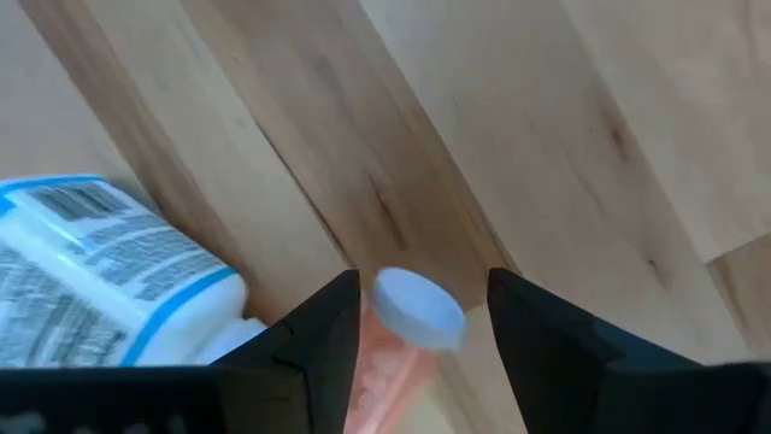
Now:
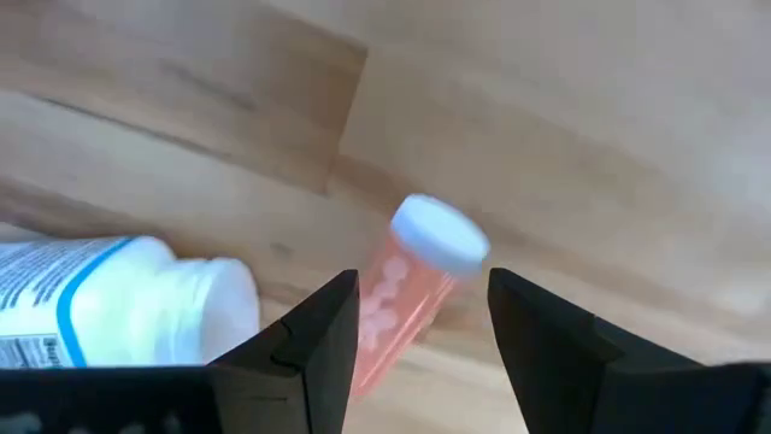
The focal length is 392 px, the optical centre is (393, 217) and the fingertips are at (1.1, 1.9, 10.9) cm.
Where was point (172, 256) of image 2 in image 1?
[240, 302]
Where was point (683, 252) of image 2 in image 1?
out of view
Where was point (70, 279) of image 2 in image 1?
[176, 291]
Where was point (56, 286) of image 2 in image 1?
[162, 291]
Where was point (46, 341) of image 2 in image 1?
[117, 331]
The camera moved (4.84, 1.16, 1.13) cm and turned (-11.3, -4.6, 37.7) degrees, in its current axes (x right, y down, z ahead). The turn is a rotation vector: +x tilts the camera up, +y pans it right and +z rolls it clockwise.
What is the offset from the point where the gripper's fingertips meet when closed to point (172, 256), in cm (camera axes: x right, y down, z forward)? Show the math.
Same point in image 1: (240, 302)
Lens distortion: small
Corrected for the turn = (240, 302) rotated by (11.3, 4.6, -37.7) degrees = (333, 288)
Shift in x = 333 - 172 = 161 px
Pixels from centre = 333 - 393 = -60 px
Depth = (focal length * move right - pixels from centre * move ahead) / shift = (392 * 4.84 - (-60) * 1.13) / 161 = (1897.28 - (-67.8)) / 161 = 1965.08 / 161 = 12.2 cm
Right of the camera = (x - centre x) * depth / focal length = (172 - 393) * 12.2 / 392 = -6.9 cm
Down from the camera = (y - centre y) * depth / focal length = (256 - 217) * 12.2 / 392 = 1.2 cm
From the fingertips = (right, down, depth) - fingertips = (-6.9, 1.2, 12.2) - (1.1, 1.9, 10.9) = (-8.0, -0.7, 1.3) cm
Between the fingers? no
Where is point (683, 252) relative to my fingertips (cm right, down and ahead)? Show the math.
Same point in image 1: out of view, so can't triangulate
Depth by eye ~ 12.8 cm
Right of the camera = (x - centre x) * depth / focal length = (683 - 393) * 12.8 / 392 = 9.5 cm
Down from the camera = (y - centre y) * depth / focal length = (252 - 217) * 12.8 / 392 = 1.1 cm
From the fingertips = (right, down, depth) - fingertips = (9.5, 1.1, 12.8) - (1.1, 1.9, 10.9) = (8.4, -0.8, 1.9) cm
Between the fingers? no
